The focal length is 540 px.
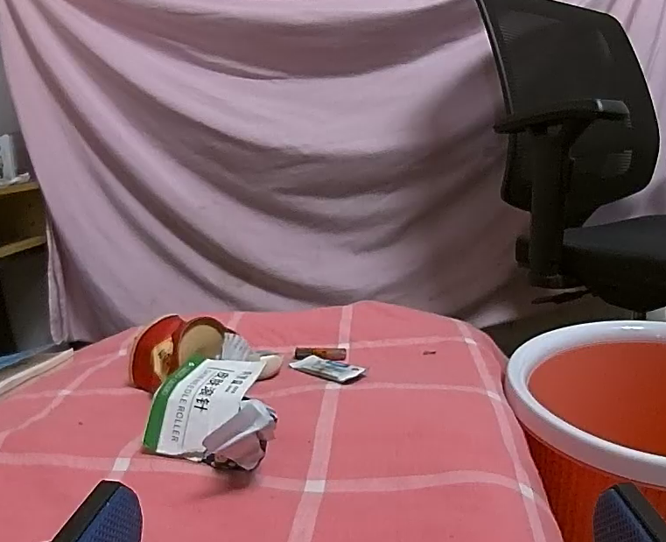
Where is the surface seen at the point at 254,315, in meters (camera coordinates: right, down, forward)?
(-0.076, 0.042, 0.512)

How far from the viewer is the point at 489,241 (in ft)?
3.805

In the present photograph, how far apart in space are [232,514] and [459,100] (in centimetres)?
106.4

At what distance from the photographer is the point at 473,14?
1085mm

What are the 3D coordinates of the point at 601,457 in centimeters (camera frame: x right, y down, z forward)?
(14.9, 10.1, 26.0)

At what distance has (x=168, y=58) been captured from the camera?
45.40 inches

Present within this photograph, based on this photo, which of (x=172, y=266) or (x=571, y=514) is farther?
(x=172, y=266)

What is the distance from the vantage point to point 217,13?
3.655 ft

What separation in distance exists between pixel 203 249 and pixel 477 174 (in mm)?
633

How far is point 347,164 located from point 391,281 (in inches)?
10.88

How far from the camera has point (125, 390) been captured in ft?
1.210

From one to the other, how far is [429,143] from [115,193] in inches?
28.36

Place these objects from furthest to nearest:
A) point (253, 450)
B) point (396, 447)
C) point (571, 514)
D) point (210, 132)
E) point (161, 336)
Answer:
1. point (210, 132)
2. point (161, 336)
3. point (571, 514)
4. point (396, 447)
5. point (253, 450)

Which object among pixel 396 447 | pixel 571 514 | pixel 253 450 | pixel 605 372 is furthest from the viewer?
pixel 605 372

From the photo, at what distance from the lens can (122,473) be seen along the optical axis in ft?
0.826

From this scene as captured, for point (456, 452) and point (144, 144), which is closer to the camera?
point (456, 452)

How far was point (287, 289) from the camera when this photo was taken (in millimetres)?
1204

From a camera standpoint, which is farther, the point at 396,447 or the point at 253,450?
the point at 396,447

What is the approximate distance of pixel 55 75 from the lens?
3.698ft

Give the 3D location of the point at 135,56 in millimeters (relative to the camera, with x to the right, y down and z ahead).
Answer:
(-466, -512, 1141)

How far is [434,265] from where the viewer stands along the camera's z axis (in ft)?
3.879

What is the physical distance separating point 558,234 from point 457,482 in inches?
23.90

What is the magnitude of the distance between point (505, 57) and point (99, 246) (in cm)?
95.4
